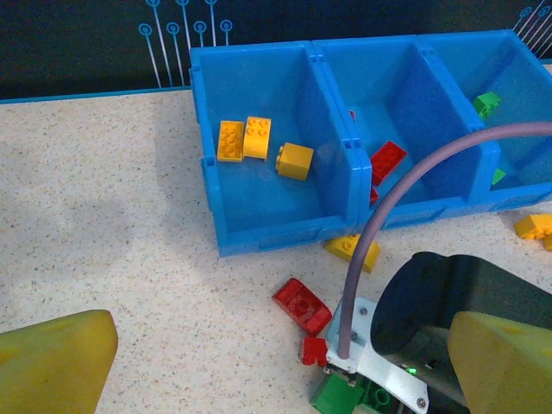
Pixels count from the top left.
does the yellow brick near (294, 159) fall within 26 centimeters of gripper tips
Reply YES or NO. NO
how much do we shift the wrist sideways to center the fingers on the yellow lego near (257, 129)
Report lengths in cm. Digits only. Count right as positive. -3
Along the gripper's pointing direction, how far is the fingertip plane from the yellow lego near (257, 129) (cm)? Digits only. 37
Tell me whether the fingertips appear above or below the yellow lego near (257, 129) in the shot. below
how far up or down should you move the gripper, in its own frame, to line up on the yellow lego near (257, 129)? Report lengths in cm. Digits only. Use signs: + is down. 4
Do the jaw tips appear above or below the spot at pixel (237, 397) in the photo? above
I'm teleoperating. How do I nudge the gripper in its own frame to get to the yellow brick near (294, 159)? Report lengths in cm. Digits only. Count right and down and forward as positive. 2, 7, 35
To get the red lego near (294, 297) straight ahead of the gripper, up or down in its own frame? down
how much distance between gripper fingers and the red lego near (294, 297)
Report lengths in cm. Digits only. 28
